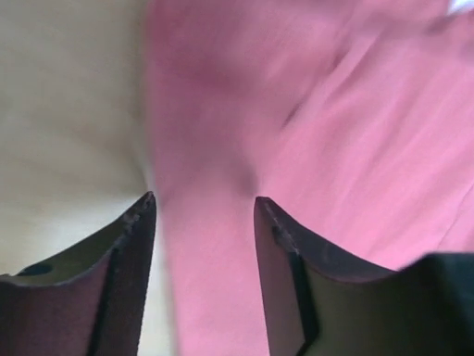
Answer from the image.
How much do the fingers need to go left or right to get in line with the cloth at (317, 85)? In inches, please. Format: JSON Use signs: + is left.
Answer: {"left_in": -1.9}
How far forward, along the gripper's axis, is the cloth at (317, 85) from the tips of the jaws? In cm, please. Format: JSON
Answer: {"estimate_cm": 4.7}
